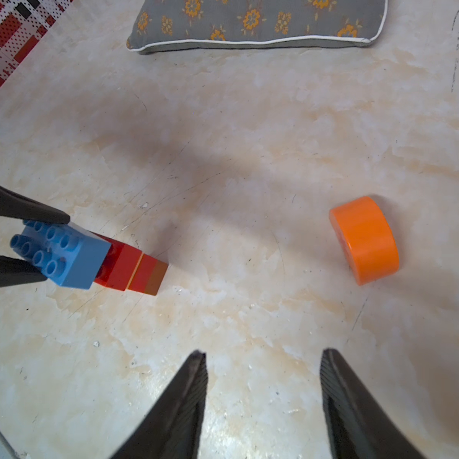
Would the gripper have to move left or right to meet the dome at (x=365, y=238)?
It's right for the dome at (x=365, y=238).
How much more must the gripper move forward for its fingers to be level with the dome at (x=365, y=238)?
10.6 centimeters forward.
